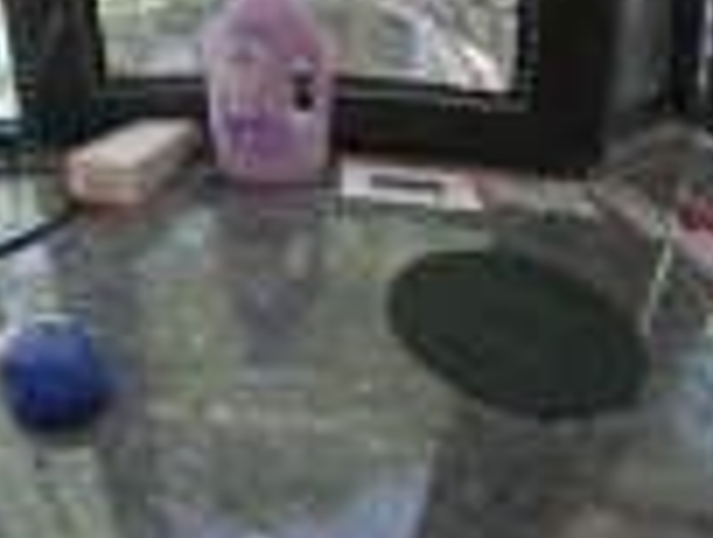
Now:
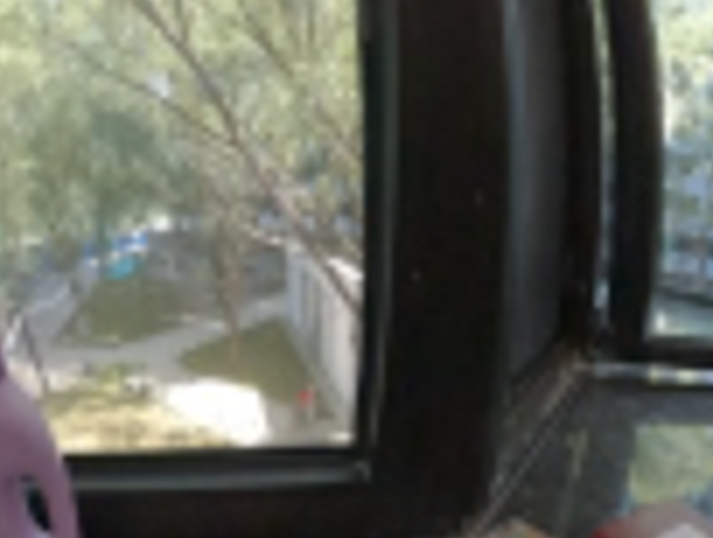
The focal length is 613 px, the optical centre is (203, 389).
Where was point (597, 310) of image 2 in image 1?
[699, 91]
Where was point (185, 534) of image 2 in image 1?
[386, 143]
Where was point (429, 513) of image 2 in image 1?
[564, 156]
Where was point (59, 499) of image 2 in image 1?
[321, 79]
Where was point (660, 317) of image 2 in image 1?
out of view
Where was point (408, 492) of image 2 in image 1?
[550, 134]
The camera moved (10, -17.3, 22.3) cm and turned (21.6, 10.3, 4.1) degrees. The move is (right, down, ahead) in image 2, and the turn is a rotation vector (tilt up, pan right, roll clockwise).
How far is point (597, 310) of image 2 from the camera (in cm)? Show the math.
Same point in image 1: (699, 91)
Lens distortion: too large to triangulate
Depth ≈ 101.5 cm
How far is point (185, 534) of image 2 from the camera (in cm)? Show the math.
Same point in image 1: (386, 143)
Lens distortion: too large to triangulate
Depth ≈ 55.1 cm
